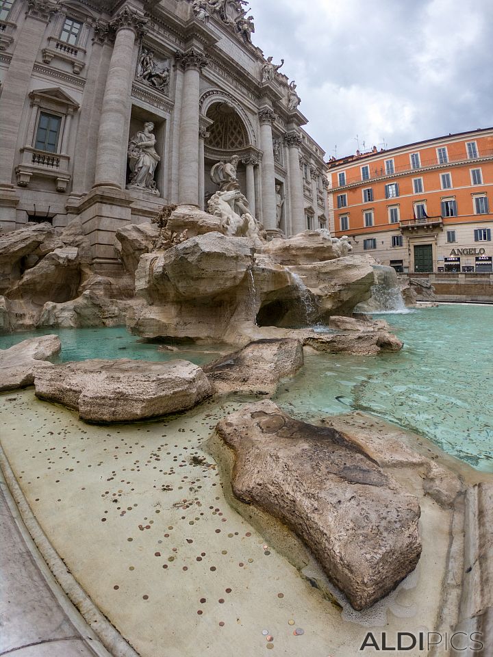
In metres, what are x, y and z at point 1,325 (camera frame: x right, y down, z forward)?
(-5.05, -0.06, 6.19)

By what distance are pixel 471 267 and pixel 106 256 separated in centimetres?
2629

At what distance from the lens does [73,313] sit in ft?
24.5

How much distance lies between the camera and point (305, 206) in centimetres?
2323

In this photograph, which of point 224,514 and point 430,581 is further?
point 224,514

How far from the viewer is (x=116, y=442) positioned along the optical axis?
177cm

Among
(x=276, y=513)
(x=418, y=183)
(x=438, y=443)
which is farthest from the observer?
(x=418, y=183)

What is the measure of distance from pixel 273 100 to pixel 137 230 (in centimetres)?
1547

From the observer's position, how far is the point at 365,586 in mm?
832

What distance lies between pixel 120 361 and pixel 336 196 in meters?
32.5

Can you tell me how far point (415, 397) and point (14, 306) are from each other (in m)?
8.69

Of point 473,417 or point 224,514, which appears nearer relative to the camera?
point 224,514

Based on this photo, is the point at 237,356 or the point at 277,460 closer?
the point at 277,460

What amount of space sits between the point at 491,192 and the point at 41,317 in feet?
100

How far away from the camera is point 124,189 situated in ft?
35.9

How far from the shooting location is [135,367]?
2369mm

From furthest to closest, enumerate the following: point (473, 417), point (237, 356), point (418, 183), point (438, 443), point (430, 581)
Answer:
point (418, 183) → point (237, 356) → point (473, 417) → point (438, 443) → point (430, 581)

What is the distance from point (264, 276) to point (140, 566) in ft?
14.4

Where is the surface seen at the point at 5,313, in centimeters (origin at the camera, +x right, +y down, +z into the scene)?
(-503, -32, 626)

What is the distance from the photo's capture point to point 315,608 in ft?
2.78

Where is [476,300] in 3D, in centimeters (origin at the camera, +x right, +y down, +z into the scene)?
(1145, -138, 1498)

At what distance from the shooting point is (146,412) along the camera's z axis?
79.0 inches

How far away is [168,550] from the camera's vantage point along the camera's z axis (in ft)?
3.42
